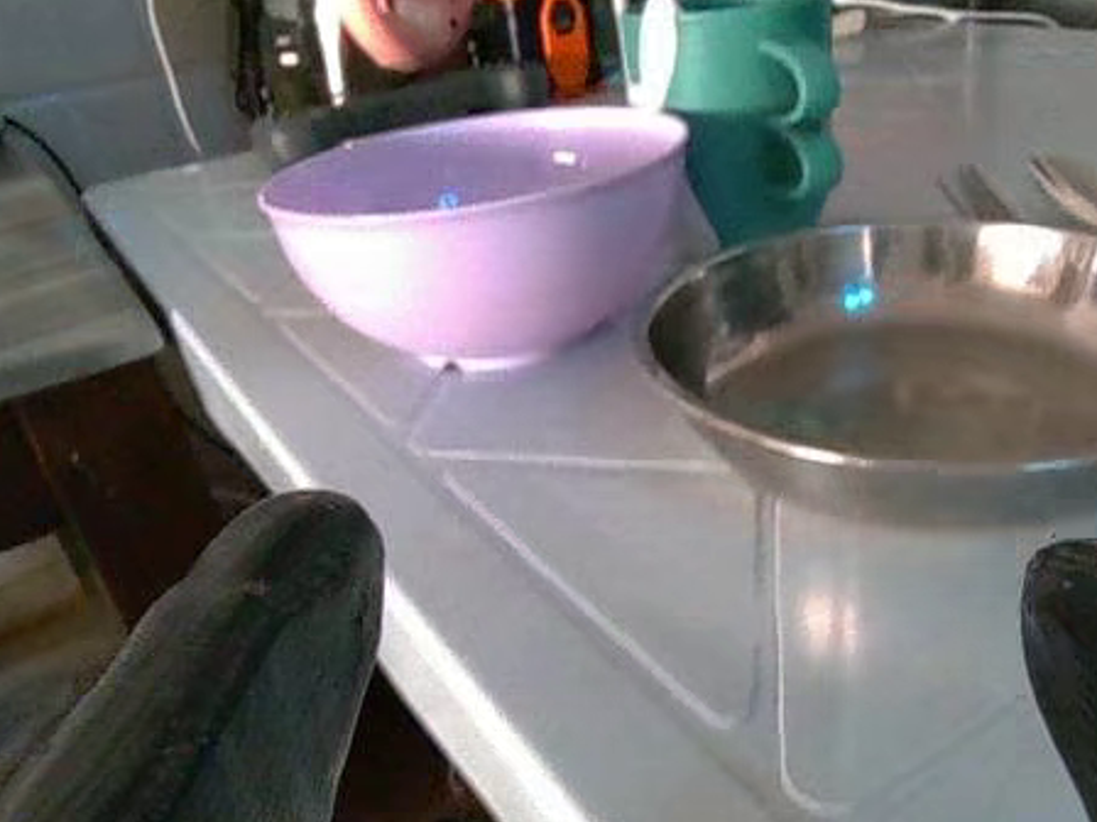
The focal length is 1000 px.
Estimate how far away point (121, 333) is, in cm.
43.0
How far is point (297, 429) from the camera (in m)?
0.322
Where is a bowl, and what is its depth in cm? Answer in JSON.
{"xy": [481, 240], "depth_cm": 27.8}
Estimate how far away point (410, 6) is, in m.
0.703
